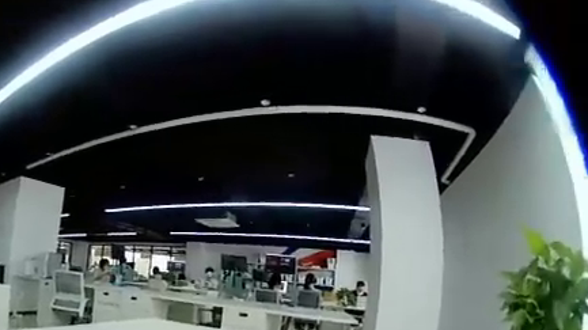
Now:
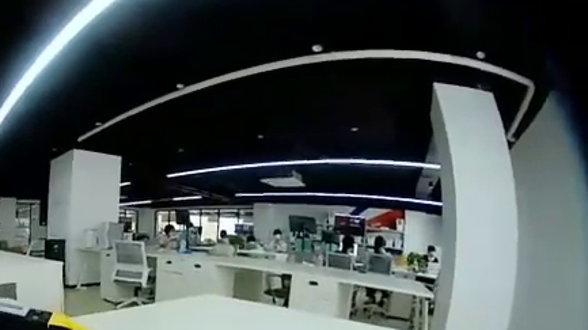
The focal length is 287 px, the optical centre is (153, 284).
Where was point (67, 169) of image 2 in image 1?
[12, 195]
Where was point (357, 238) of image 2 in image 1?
[288, 276]
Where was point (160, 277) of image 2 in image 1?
[97, 308]
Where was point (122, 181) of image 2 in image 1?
[63, 212]
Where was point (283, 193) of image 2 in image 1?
[216, 233]
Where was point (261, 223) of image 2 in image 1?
[193, 261]
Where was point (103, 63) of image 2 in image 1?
[66, 96]
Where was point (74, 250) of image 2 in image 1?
[12, 277]
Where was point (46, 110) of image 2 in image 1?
[3, 135]
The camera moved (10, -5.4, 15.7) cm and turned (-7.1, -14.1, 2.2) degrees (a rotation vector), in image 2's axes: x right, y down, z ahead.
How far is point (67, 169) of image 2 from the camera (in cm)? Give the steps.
Match in image 1: (12, 195)
Lens distortion: too large to triangulate
Depth by eye ≈ 469.2 cm
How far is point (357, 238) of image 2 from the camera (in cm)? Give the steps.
Match in image 1: (288, 276)
Lens distortion: too large to triangulate
Depth by eye ≈ 376.8 cm
